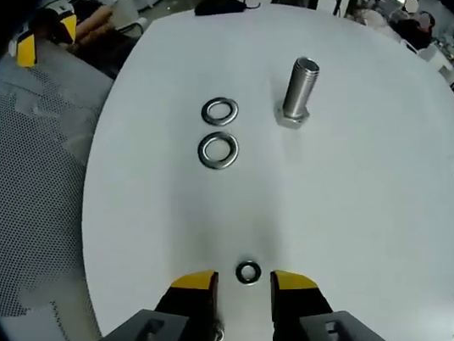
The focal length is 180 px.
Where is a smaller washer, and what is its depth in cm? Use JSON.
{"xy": [248, 271], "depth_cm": 13.2}
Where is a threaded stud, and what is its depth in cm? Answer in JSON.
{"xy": [299, 90], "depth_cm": 11.8}
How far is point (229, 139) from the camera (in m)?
0.157
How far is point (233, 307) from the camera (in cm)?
12.6
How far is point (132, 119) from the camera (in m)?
0.172
